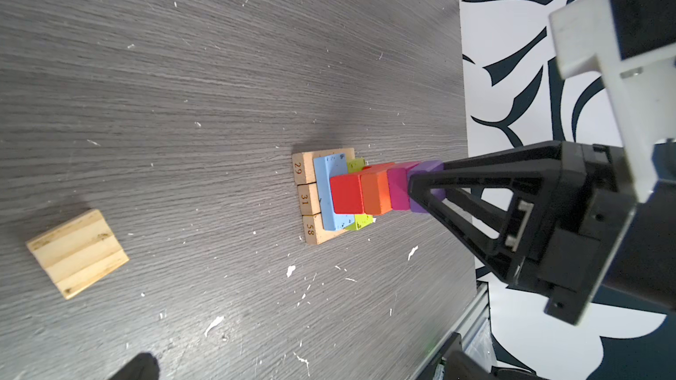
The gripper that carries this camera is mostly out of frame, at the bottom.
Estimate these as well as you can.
> Please find the distance between the tan cube at (x=77, y=253) and the gripper's fingertips. Use a full sentence.
The gap between the jaw tips and the tan cube at (x=77, y=253) is about 4.6 in.
